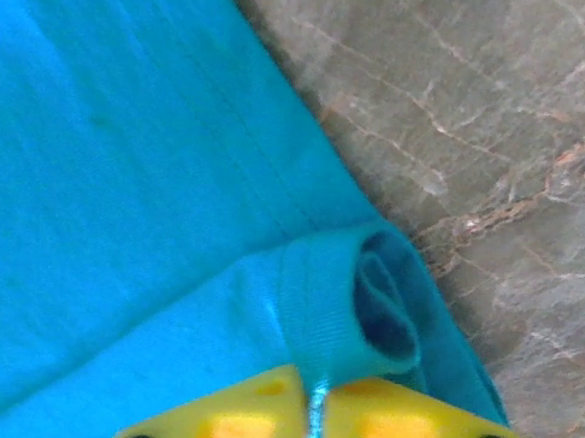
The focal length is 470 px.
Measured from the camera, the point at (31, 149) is 10.5 cm away.
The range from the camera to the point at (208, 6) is 8.2 cm.
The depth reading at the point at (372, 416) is 7.0 cm.
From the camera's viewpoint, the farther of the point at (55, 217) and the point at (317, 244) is the point at (55, 217).
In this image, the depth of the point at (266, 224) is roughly 9.9 cm.
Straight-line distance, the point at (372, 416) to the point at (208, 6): 7.3 cm.
